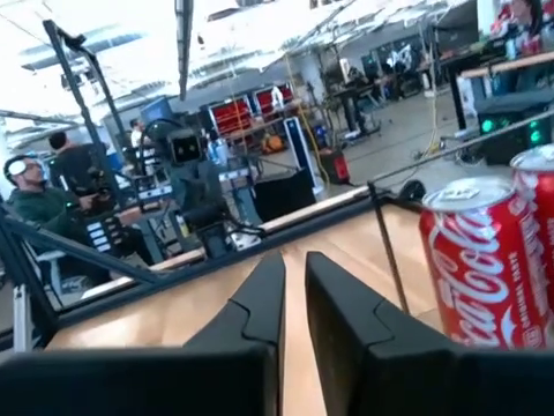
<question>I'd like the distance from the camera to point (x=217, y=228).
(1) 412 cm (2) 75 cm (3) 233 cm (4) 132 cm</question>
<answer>2</answer>
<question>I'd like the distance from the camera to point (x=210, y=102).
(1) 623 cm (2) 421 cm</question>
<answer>2</answer>
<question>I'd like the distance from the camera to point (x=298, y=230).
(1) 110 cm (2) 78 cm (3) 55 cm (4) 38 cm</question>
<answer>2</answer>
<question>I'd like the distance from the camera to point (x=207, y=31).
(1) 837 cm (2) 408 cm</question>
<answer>2</answer>
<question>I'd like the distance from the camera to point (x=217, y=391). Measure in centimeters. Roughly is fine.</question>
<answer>4 cm</answer>
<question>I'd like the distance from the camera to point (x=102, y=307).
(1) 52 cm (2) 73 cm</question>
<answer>2</answer>
